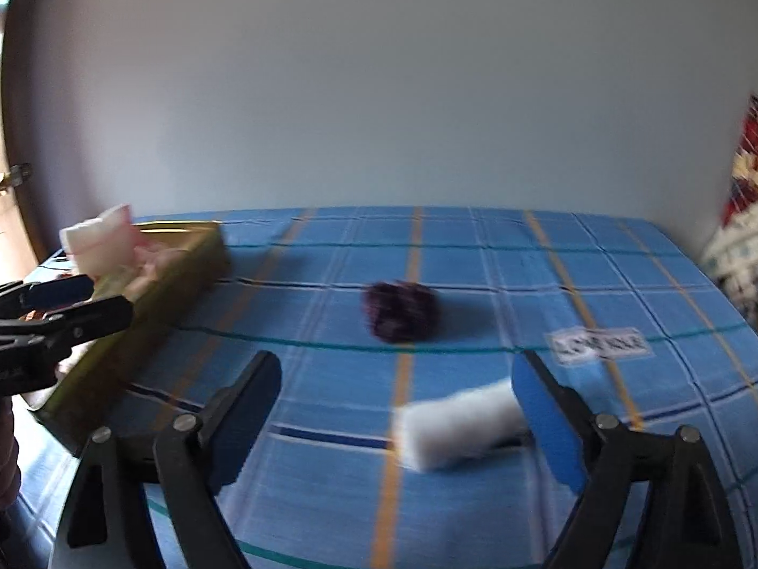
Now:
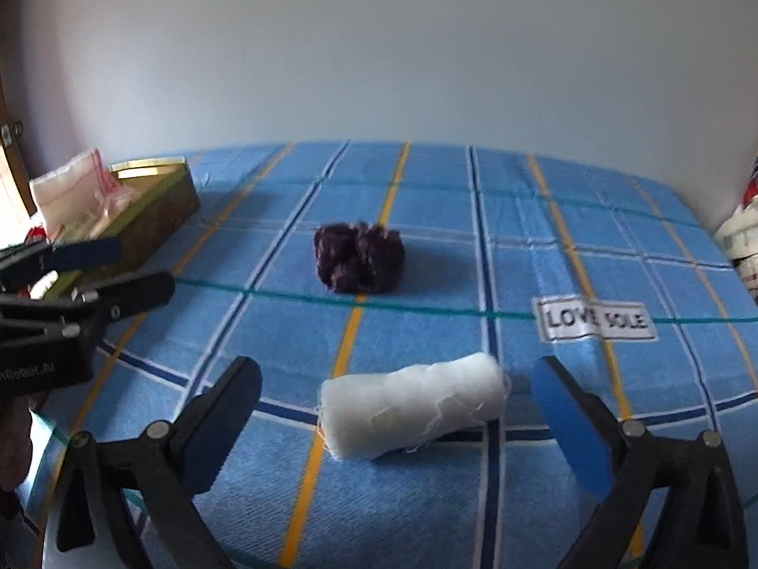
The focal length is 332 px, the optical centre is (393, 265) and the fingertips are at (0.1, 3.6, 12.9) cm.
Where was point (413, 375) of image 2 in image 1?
[469, 397]
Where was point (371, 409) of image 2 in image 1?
[444, 425]
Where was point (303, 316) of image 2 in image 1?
[360, 363]
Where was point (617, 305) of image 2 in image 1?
[615, 331]
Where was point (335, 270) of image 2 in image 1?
[385, 323]
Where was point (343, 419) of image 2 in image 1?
[421, 436]
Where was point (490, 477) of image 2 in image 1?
[537, 474]
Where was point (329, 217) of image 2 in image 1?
[365, 277]
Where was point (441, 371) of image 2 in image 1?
[490, 394]
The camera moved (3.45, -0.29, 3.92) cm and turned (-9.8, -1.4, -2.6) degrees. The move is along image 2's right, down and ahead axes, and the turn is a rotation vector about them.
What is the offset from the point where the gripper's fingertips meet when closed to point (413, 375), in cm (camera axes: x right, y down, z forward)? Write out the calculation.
In image 1: (469, 397)
Lens distortion: too large to triangulate
Estimated depth ~ 13.1 cm
Right of the camera ~ 0.8 cm
Down from the camera ~ 4.5 cm
Offset = (right, down, depth) - fingertips = (0.8, 4.5, 13.1) - (0.1, 3.6, 12.9) = (0.7, 0.9, 0.2) cm
Between the fingers? yes
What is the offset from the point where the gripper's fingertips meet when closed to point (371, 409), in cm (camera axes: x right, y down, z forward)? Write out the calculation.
In image 1: (444, 425)
Lens distortion: too large to triangulate
Estimated depth ~ 11.7 cm
Right of the camera ~ -0.8 cm
Down from the camera ~ 5.5 cm
Offset = (right, down, depth) - fingertips = (-0.8, 5.5, 11.7) - (0.1, 3.6, 12.9) = (-0.9, 1.9, -1.2) cm
Between the fingers? maybe
